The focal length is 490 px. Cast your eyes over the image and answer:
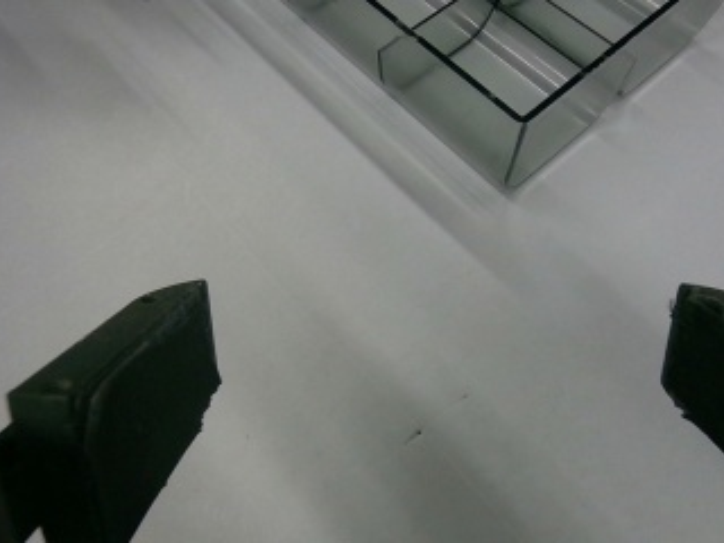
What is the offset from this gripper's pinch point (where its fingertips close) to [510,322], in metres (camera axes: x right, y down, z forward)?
(0.030, 0.010, 0.043)

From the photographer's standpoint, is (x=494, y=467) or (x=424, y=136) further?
(x=424, y=136)

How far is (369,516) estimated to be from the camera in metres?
0.138

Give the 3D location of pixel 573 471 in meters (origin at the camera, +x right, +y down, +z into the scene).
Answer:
(0.061, 0.057, 0.136)

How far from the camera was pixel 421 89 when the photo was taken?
0.163 m

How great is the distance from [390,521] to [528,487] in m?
0.040

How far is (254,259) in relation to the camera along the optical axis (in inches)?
6.74

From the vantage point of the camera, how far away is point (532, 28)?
0.199 metres

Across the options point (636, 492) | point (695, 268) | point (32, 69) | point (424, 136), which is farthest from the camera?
point (32, 69)

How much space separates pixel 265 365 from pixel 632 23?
198 millimetres

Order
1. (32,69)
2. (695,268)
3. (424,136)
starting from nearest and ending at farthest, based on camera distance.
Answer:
(695,268), (424,136), (32,69)

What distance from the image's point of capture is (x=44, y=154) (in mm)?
197

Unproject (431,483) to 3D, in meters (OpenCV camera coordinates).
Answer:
(0.020, 0.060, 0.139)

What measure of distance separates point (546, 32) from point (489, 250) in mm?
103

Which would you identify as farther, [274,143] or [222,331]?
[274,143]

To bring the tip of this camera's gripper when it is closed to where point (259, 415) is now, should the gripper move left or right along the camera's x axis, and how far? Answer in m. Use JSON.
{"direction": "left", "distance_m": 0.048}

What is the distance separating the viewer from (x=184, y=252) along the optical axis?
17.5cm

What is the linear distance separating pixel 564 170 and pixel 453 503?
11.8cm

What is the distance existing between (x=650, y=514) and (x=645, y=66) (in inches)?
5.95

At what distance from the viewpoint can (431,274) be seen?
0.163 meters

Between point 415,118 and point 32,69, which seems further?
point 32,69

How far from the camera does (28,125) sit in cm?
20.3

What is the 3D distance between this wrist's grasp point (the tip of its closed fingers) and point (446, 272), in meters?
0.053

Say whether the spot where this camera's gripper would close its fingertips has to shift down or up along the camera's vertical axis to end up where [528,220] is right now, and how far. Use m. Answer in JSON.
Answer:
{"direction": "up", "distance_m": 0.024}

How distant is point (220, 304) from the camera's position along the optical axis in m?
0.166

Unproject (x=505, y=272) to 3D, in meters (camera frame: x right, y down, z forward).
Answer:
(0.048, 0.000, 0.161)

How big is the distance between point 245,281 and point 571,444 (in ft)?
0.375
